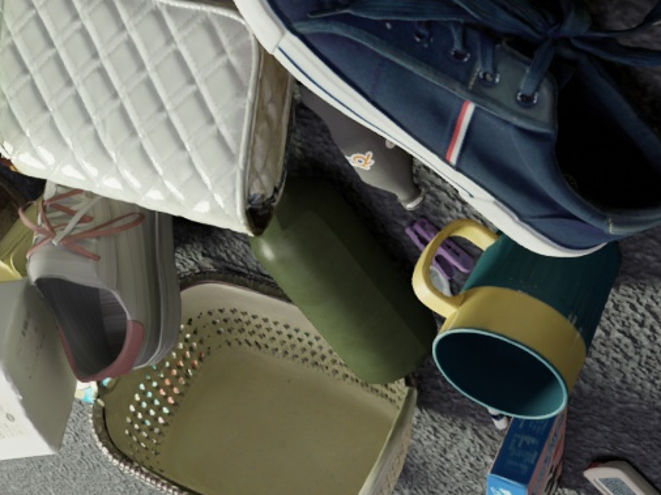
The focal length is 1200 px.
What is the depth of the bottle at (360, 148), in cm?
72.3
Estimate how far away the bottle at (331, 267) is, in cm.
81.5
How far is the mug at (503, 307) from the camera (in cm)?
71.5
